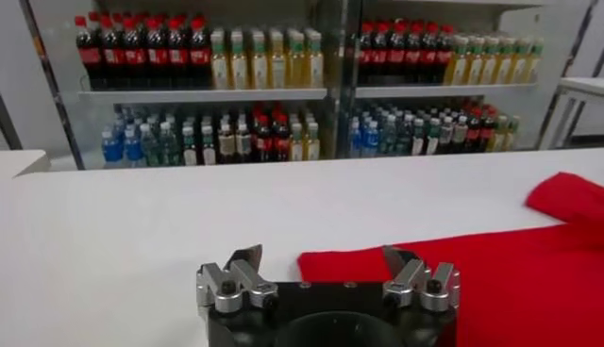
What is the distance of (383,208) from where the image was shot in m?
0.39

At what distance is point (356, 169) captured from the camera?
474mm

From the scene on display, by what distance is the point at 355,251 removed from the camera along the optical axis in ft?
1.04

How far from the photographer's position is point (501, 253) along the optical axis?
31.9 centimetres

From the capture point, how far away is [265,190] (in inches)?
16.39

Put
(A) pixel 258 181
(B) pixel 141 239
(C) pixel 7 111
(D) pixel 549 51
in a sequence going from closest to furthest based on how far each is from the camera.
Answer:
(B) pixel 141 239, (A) pixel 258 181, (D) pixel 549 51, (C) pixel 7 111

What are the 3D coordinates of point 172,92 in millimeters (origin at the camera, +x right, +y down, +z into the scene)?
(-466, -306, 1110)

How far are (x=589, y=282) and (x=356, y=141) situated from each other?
3.554ft

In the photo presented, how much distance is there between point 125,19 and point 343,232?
1152 millimetres

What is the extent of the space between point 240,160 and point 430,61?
880 millimetres

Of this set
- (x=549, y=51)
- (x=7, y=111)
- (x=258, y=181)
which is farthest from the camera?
(x=7, y=111)

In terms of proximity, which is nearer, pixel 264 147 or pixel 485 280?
pixel 485 280

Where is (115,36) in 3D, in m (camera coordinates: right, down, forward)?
(-0.624, -0.475, 1.030)

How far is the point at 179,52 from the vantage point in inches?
42.50

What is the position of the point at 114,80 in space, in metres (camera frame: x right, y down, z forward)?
(-0.664, -0.346, 1.093)

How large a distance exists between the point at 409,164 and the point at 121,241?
1.332 feet

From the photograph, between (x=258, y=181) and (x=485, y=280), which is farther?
(x=258, y=181)

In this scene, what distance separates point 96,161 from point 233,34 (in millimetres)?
726

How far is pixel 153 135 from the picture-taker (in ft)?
3.85

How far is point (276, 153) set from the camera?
4.335ft

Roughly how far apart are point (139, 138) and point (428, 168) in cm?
110.3

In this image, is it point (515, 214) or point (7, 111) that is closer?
point (515, 214)

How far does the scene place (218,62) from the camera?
1117 mm
